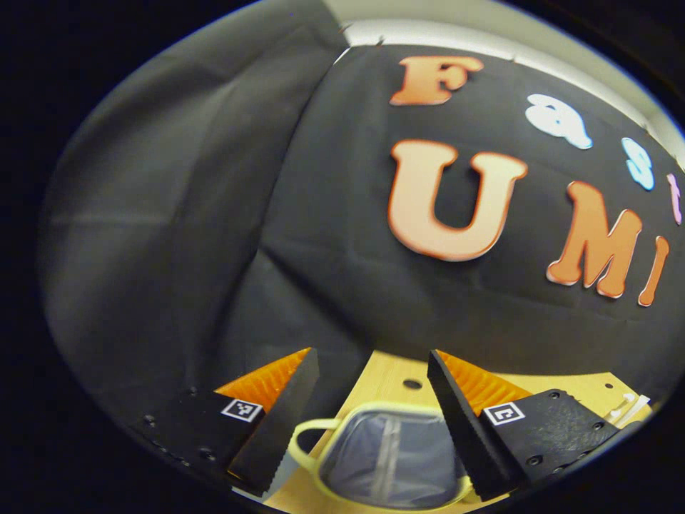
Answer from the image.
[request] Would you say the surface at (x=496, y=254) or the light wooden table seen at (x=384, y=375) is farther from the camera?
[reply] light wooden table seen at (x=384, y=375)
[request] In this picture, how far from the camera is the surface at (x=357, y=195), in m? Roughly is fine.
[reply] 0.59
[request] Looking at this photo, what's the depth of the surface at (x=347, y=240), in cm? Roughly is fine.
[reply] 62
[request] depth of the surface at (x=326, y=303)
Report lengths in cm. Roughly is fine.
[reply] 68
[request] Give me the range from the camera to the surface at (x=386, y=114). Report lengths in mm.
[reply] 540
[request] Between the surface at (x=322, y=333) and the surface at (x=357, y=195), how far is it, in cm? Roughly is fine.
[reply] 49
